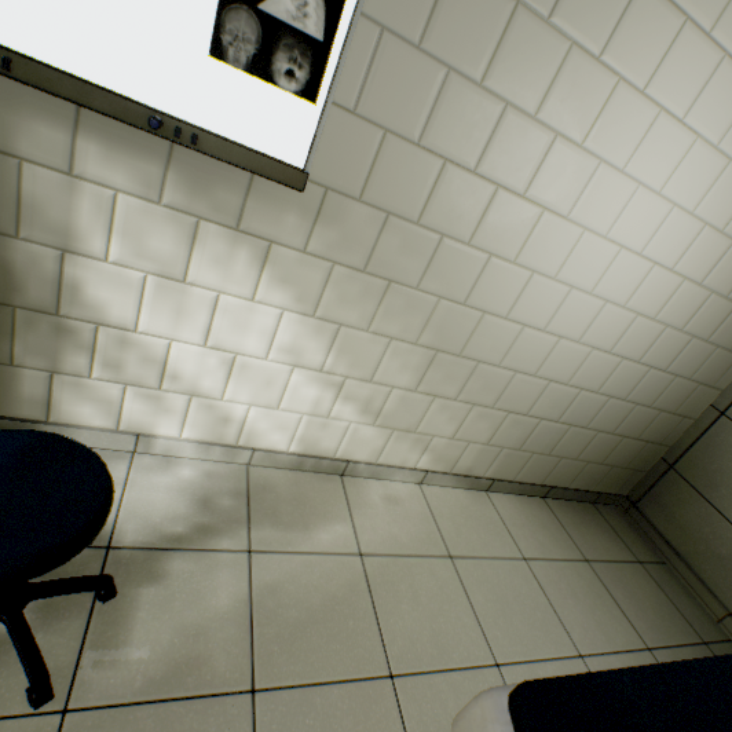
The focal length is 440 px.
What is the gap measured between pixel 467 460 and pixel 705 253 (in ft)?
5.33

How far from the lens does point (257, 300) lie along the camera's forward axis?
1.75 m

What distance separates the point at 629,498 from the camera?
3224mm

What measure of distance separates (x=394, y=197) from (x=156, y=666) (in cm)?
174

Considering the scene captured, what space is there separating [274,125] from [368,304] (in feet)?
2.48

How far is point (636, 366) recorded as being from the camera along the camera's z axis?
2.49 metres

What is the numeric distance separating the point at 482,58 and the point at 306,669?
7.04ft

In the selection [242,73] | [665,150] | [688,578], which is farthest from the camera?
[688,578]

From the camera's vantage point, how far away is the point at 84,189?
1.42 metres

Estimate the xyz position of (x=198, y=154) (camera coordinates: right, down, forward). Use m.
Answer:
(-0.53, -0.68, 1.43)

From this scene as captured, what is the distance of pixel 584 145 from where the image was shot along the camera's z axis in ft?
5.59

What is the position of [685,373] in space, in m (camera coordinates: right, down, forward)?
(1.96, 0.05, 2.63)

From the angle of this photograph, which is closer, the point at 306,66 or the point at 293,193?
the point at 306,66

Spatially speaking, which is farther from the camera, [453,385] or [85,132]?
[453,385]

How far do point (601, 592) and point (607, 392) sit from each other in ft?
3.67

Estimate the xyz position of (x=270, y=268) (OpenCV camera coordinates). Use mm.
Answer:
(-362, -368, 1691)

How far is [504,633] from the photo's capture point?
6.33 feet

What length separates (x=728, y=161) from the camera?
1.89 metres

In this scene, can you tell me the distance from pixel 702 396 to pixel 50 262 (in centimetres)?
355

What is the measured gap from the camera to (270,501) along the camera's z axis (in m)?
2.05

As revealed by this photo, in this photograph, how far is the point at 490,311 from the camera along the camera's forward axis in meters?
2.04

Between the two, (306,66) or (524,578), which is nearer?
(306,66)

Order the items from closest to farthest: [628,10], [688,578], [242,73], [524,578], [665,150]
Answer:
[242,73] → [628,10] → [665,150] → [524,578] → [688,578]
